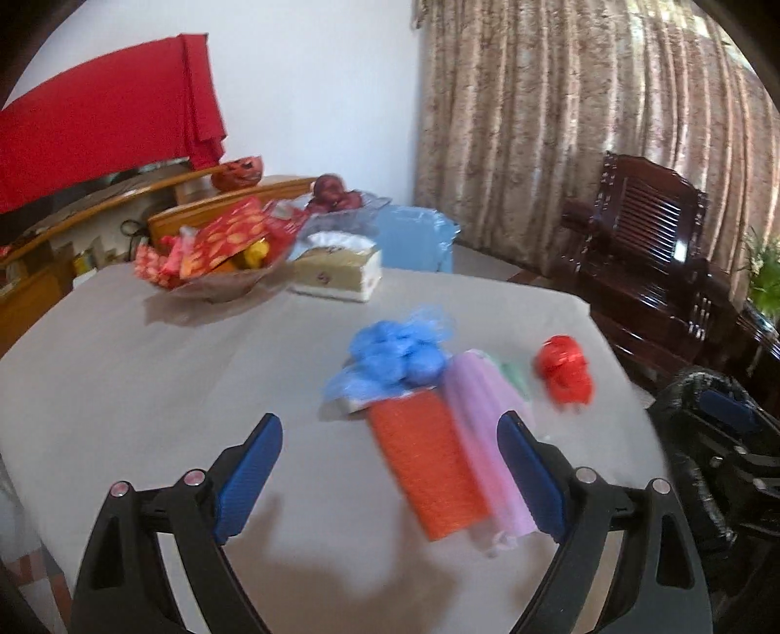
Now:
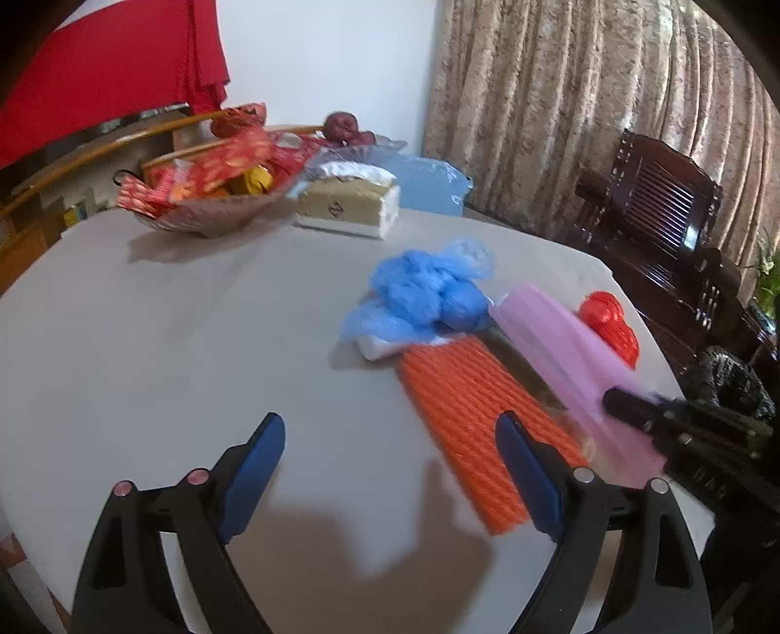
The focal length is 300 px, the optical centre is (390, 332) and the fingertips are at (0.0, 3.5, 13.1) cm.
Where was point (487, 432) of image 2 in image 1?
[444, 473]
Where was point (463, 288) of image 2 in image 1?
[424, 351]
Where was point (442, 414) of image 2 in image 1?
[405, 457]
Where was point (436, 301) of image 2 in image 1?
[400, 364]
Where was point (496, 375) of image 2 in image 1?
[450, 423]
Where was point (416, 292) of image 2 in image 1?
[382, 359]
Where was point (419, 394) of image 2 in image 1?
[388, 443]
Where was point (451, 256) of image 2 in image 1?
[415, 323]
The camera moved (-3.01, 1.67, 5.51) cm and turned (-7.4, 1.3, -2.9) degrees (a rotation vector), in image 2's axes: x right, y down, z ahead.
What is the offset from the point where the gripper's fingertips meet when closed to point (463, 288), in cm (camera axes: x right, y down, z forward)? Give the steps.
Same point in image 1: (424, 351)
Lens distortion: small
Without the rotation = (424, 351) rotated by (7.4, -1.3, 2.9) degrees = (417, 314)
Disparity in x = 417 - 463 = -46 px
Pixels from centre = 417 - 390 = 27 px
Depth = (focal length · move right - pixels from centre · move ahead) / disparity = (300 · (-3.01) - 27 · 5.51) / (-46) = (-903 - 148.77) / (-46) = -1051.77 / (-46) = 22.9 cm
Right of the camera ≈ 5.7 cm
Down from the camera ≈ -3.4 cm
Offset = (right, down, depth) - fingertips = (5.7, -3.4, 22.9) - (0.0, 3.5, 13.1) = (5.7, -6.9, 9.8) cm
Would the fingertips close on that exact spot? no
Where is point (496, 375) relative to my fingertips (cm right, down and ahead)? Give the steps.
Same point in image 1: (450, 423)
Lens distortion: small
Without the rotation = (450, 423) rotated by (7.4, -1.3, 2.9) degrees = (438, 384)
Disparity in x = 438 - 496 = -58 px
Pixels from centre = 438 - 390 = 48 px
Depth = (focal length · move right - pixels from centre · move ahead) / disparity = (300 · (-3.01) - 48 · 5.51) / (-58) = (-903 - 264.48) / (-58) = -1167.48 / (-58) = 20.1 cm
Right of the camera ≈ 7.5 cm
Down from the camera ≈ 3.1 cm
Offset = (right, down, depth) - fingertips = (7.5, 3.1, 20.1) - (0.0, 3.5, 13.1) = (7.5, -0.4, 7.0) cm
Would the fingertips close on that exact spot? no
